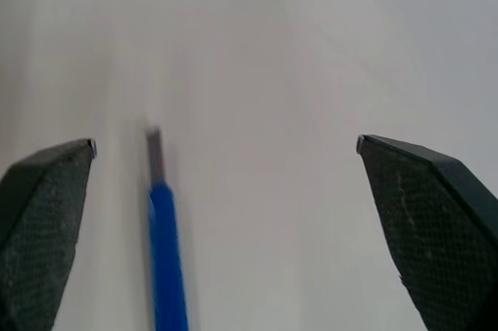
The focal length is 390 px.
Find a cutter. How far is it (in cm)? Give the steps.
Location: (165, 261)
Edge pixels: (150, 246), (178, 243)
Apparent span = √((178 − 150)² + (246 − 243)²) = 28 px
Physical span ≈ 1.2 cm
Distance from the camera = focal length × physical span ÷ apparent span = 390 × 1.2 ÷ 28 = 16.7 cm
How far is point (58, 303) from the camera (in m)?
0.078
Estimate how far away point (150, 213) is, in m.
0.179
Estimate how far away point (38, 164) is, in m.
0.076
